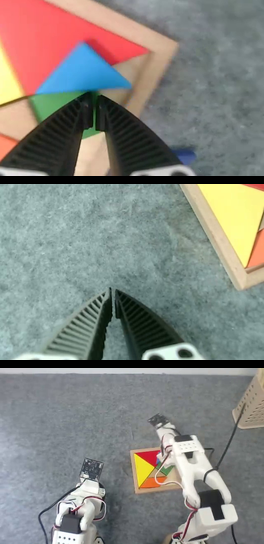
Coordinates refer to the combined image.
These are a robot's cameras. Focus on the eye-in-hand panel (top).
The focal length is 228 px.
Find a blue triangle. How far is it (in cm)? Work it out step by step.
Pixel: (82, 71)
Opposite edges: (80, 44), (83, 90)
Size in the image = √((83 − 80)² + (90 − 44)²) = 46 px
Actual size ≈ 2.6 cm
Depth = focal length × actual size ÷ size in the image = 228 × 2.6 ÷ 46 = 12.9 cm
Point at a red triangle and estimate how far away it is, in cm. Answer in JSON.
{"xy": [42, 28], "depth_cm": 11.9}
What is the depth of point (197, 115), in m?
0.15
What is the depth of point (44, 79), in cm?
12.6
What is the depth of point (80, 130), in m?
0.11
